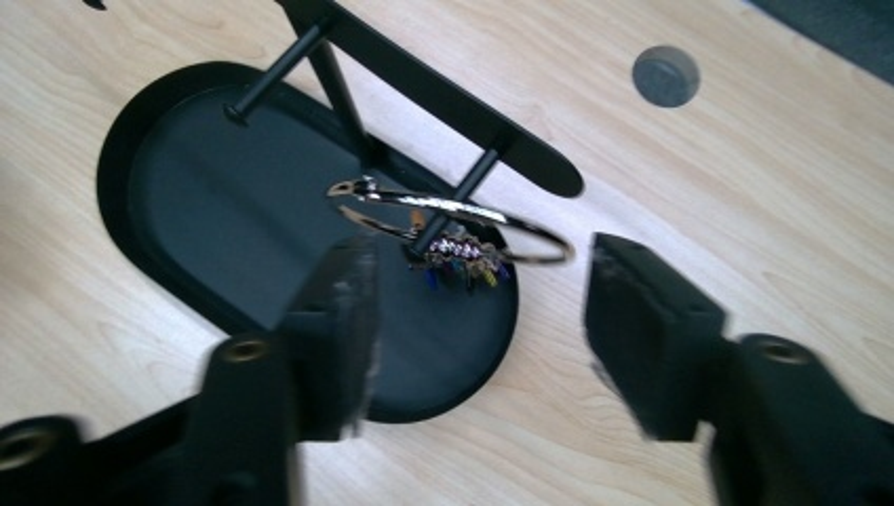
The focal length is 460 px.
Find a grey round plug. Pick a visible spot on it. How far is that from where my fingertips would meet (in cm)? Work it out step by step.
Where the fingertips would meet: at (482, 279), depth ≈ 11.2 cm
Grey round plug: at (663, 72), depth ≈ 34.1 cm
Ahead = object depth - fingertip depth = 34.1 - 11.2 = 22.9 cm
Right of the fingertips ≈ 15.3 cm
Down from the fingertips ≈ -14.1 cm
Straight-line distance = √(ahead² + right² + down²) = √(22.9² + 15.3² + (-14.1)²) = 30.9 cm
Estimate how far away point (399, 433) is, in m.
0.299
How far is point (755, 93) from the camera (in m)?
0.335
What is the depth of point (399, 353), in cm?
30.5
